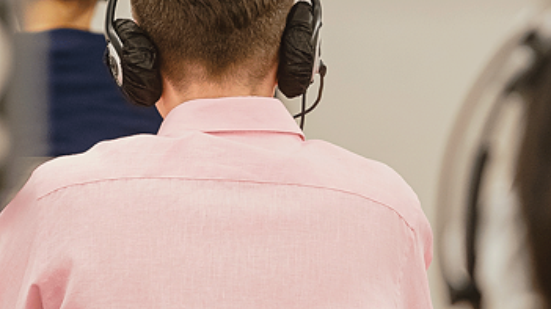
Prompt: Say the depth of the headphone ear cup located at 297,52. Answer in feet. A rough figure will do.
Response: 6 feet

Prompt: i need the depth for pixel 405,225
Answer in feet. A rough figure will do.
Response: 6 feet

Prompt: What's the camera depth reading for pixel 162,256? Answer in feet. A rough figure will do.
Response: 5 feet

Prompt: Camera-to-pixel 349,174 range? Answer in feet. A rough figure will do.
Response: 6 feet

Prompt: How far is pixel 112,265 from where the picture was taken? Answer in feet. A rough figure will do.
Response: 5 feet

